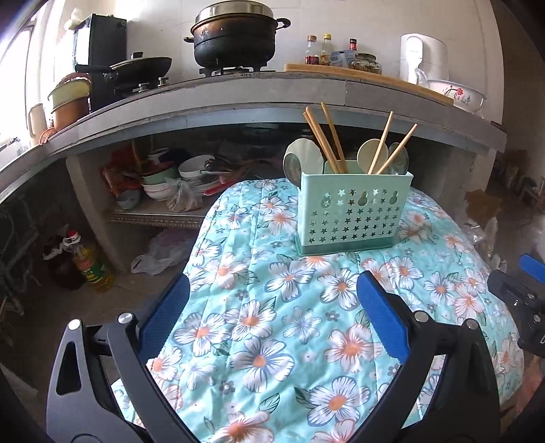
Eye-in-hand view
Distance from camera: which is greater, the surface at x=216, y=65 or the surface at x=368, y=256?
The surface at x=216, y=65.

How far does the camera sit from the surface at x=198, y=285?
28.3 centimetres.

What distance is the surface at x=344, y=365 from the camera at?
18.5 centimetres.

